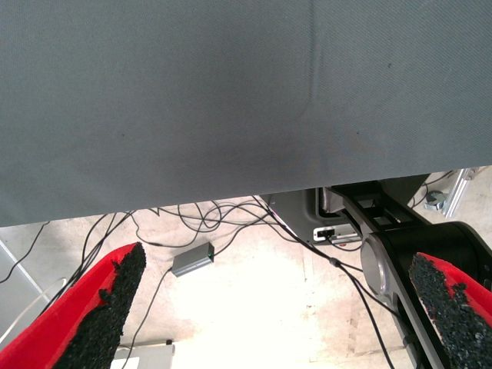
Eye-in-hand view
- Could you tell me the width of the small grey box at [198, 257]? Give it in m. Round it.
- About 0.09 meters.
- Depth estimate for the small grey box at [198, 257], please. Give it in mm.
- Close to 1385 millimeters.
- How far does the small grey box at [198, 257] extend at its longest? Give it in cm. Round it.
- 22 centimeters.
